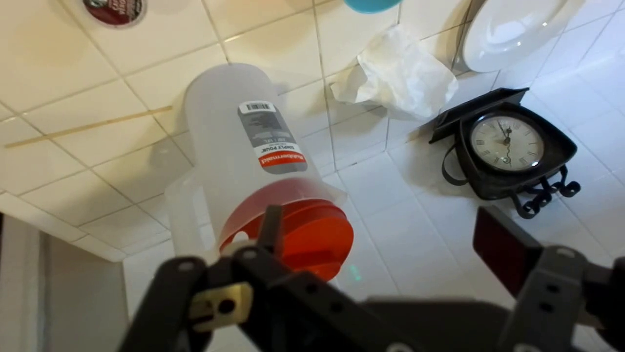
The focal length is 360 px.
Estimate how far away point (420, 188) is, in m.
0.684
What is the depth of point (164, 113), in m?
0.436
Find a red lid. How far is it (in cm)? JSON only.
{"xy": [315, 224], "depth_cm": 30.9}
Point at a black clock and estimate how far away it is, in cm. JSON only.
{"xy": [513, 149], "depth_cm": 65.3}
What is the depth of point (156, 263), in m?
0.666
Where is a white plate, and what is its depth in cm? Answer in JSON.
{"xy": [515, 25], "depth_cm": 55.6}
